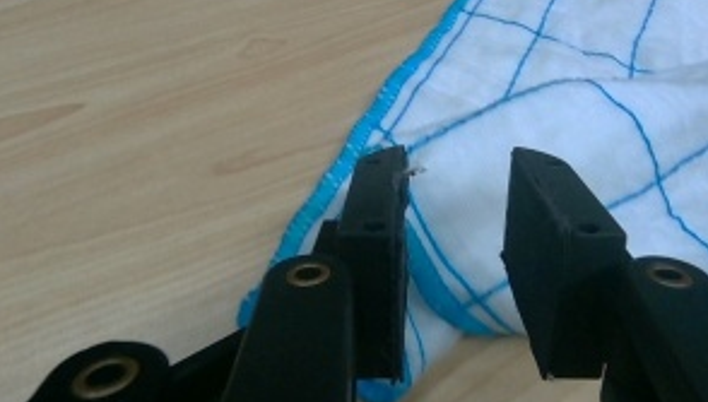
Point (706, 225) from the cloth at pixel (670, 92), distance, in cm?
5.1 cm.

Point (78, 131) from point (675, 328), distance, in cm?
20.8 cm.

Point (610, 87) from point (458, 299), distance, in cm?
10.2 cm.

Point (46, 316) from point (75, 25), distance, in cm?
13.9 cm.

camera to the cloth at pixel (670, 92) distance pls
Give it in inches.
7.3 in.

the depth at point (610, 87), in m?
0.185 m.

